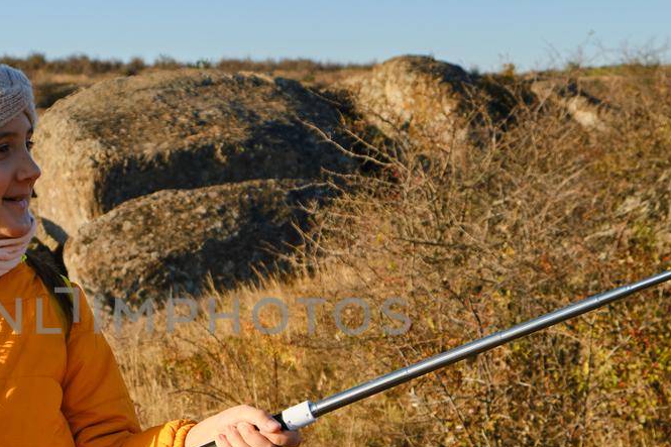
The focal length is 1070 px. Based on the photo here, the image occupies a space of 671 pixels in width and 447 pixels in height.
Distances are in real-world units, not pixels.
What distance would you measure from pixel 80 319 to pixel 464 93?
41.6ft

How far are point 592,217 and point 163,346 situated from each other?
10.5ft

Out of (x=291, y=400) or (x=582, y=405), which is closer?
(x=582, y=405)

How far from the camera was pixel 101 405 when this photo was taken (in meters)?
1.96

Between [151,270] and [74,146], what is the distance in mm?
2641

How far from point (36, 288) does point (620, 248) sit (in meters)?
5.59

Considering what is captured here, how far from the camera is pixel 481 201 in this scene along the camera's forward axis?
6.81 meters

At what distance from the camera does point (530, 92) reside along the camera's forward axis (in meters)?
13.6

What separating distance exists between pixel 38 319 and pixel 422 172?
5.37m

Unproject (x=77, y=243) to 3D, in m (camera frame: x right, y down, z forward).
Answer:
(-2.50, 0.19, 10.21)

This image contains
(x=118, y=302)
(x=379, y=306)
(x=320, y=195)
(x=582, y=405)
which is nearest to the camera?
(x=582, y=405)

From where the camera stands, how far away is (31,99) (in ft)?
6.64

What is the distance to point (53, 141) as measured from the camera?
1220 cm

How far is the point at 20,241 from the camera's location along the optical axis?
1.88m

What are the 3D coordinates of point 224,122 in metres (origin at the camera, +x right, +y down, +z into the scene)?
(-1.31, -1.18, 12.64)

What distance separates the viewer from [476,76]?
15.8 m

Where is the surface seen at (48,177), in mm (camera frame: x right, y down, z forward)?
(-3312, -552, 12188)

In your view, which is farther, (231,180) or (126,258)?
(231,180)

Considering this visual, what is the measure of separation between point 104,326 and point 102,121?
3603mm

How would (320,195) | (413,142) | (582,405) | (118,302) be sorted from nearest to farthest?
1. (582,405)
2. (413,142)
3. (118,302)
4. (320,195)

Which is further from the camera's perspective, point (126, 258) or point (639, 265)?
point (126, 258)

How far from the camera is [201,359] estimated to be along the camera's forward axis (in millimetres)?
7399

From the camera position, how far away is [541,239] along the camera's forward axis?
630 centimetres
